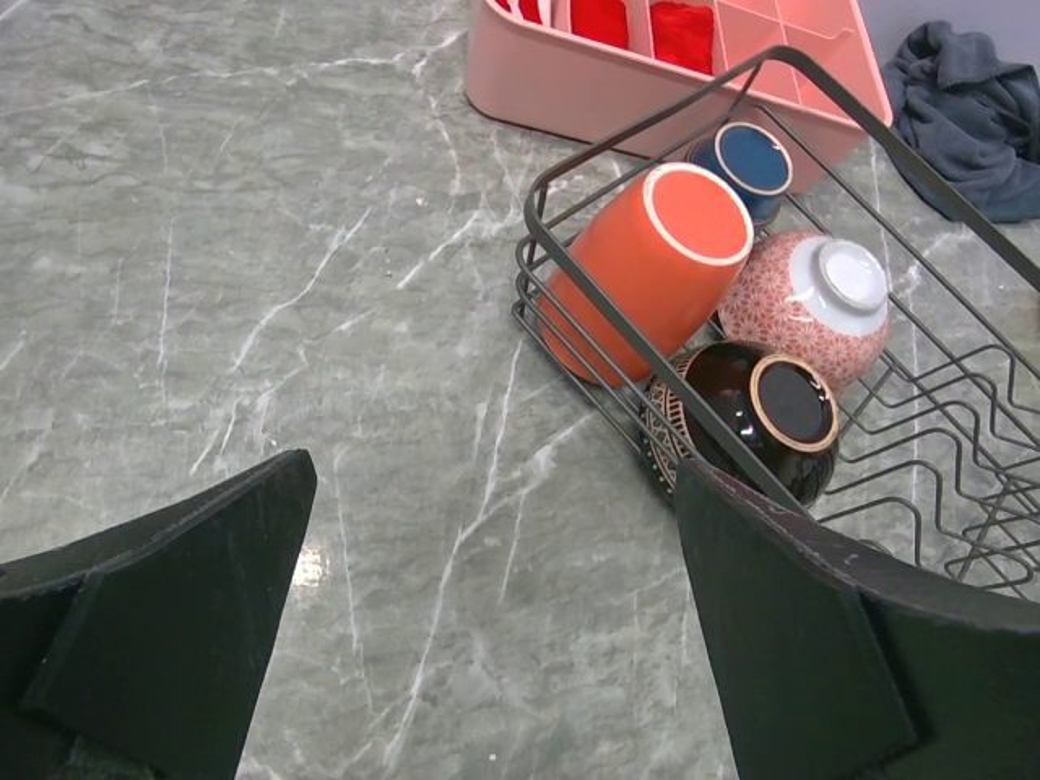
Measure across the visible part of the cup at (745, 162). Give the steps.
Physical span ≈ 5.3 cm
Edge pixels: (716, 132), (781, 200)
Span in pixels = sqrt((781 - 716)^2 + (200 - 132)^2) = 94 px
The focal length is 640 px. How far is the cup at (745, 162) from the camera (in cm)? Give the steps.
Depth = focal length * physical span / span in pixels = 640 * 5.3 / 94 = 36.1 cm
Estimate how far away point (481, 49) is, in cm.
40.3
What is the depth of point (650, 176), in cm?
28.8
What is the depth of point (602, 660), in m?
0.324
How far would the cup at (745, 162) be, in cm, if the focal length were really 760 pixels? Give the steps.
Depth = focal length * physical span / span in pixels = 760 * 5.3 / 94 = 42.9 cm
